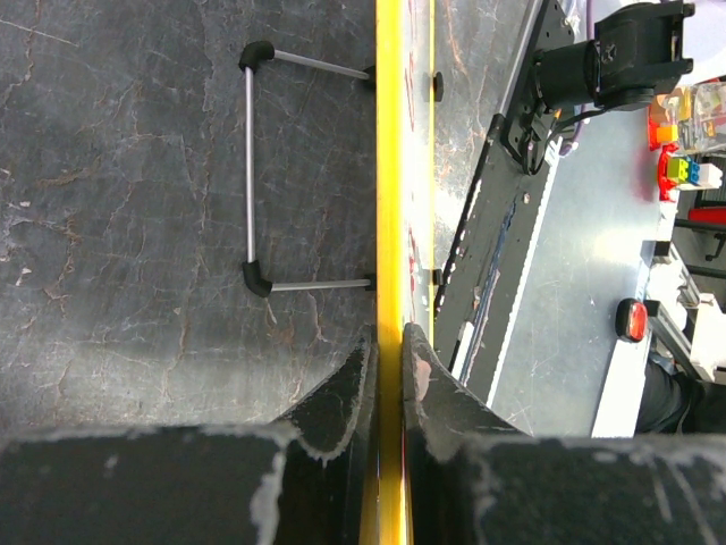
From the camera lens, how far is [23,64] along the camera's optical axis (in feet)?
0.78

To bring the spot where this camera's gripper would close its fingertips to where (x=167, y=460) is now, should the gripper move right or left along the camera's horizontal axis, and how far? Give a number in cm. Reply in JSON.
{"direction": "left", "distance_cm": 2.2}

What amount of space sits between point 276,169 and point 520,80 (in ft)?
1.04

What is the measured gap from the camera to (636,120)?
744mm

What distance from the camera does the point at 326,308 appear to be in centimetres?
36.0

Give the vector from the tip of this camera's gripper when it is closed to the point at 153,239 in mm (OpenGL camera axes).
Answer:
(-124, 38, -130)

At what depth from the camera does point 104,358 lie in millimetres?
265

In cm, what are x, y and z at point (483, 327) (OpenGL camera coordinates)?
(12.3, -5.6, -49.1)

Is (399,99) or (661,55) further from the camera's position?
(661,55)

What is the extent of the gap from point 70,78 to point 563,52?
0.45 meters

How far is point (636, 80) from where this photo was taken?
426 millimetres

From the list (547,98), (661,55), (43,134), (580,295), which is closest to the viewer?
(43,134)

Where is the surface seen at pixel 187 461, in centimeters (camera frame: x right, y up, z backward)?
(-1.2, -1.3, -3.5)

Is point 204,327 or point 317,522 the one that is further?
point 204,327

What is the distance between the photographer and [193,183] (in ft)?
0.96

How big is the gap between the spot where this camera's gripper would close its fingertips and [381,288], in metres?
0.03

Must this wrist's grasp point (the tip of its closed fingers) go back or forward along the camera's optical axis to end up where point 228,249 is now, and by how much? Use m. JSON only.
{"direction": "forward", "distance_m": 0.159}

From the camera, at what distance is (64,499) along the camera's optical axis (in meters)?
0.03

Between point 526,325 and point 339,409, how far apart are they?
1.647 feet

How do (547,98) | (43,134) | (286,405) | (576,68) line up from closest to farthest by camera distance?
(43,134)
(286,405)
(576,68)
(547,98)

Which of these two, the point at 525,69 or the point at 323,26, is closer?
the point at 323,26

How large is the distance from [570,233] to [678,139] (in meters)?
0.36

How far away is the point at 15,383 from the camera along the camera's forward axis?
240 millimetres

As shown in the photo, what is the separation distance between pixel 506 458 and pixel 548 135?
57.7cm

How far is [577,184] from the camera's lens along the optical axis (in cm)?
61.7

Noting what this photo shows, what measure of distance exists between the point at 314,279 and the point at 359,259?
43 millimetres

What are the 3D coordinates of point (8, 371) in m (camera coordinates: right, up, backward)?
(-0.165, -0.046, -0.238)
